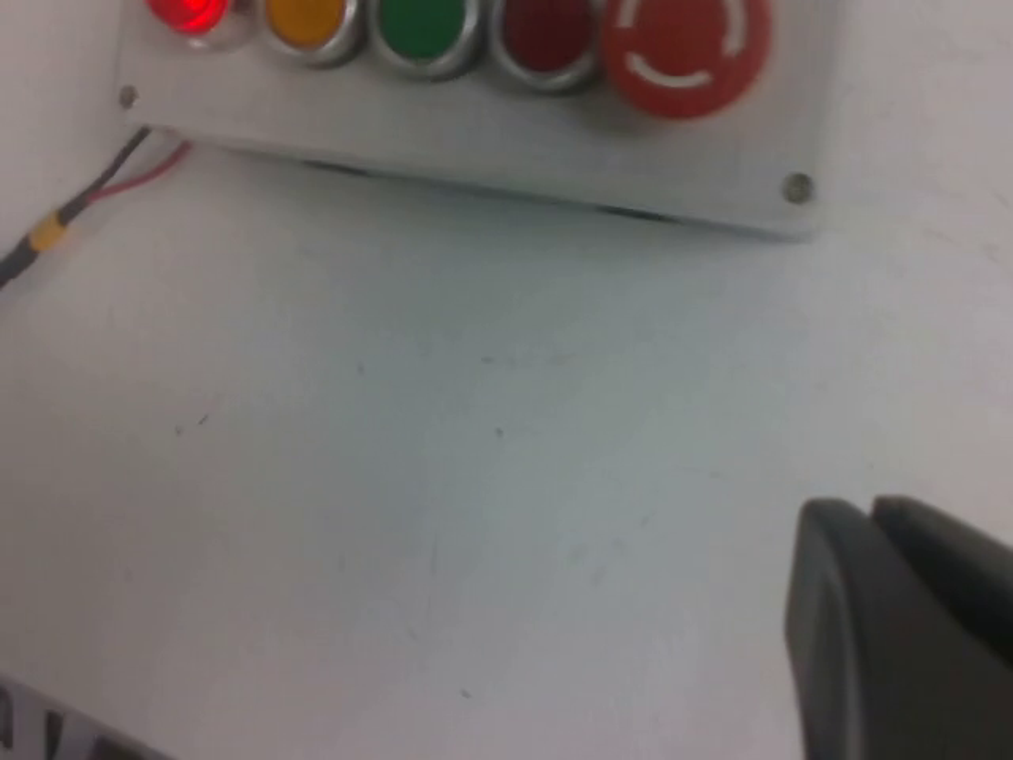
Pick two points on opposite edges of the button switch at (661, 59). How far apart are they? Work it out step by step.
Physical size ≈ 3.6 cm
Opposite edges: (605, 59), (766, 59)
Size in the image = 766 − 605 = 161 px
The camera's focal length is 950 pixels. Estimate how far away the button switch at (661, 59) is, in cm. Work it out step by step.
Distance from the camera = focal length × physical size / size in the image = 950 × 3.6 / 161 = 21.2 cm
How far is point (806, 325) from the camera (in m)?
0.291
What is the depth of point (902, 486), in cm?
28.5
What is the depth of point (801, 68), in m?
0.227
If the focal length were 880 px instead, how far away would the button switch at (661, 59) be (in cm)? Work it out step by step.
Distance from the camera = focal length × physical size / size in the image = 880 × 3.6 / 161 = 19.7 cm
